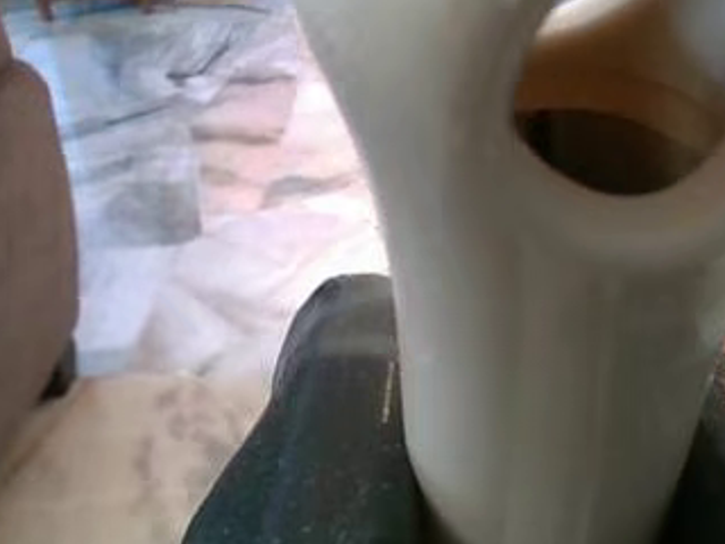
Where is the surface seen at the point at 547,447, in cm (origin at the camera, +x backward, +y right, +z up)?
(-5.9, 1.2, -1.1)

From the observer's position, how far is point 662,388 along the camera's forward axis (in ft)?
0.191

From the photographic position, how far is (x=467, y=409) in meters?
0.059

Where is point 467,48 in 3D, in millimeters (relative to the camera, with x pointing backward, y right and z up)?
(-59, 7, 14)

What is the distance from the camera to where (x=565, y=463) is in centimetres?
6.0

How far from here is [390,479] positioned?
6.7cm

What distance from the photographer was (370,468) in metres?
0.067

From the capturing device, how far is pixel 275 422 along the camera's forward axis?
7.5cm

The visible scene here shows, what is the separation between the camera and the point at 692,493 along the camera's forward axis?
0.066m

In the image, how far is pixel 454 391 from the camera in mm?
59

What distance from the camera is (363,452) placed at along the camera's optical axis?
6.8 centimetres
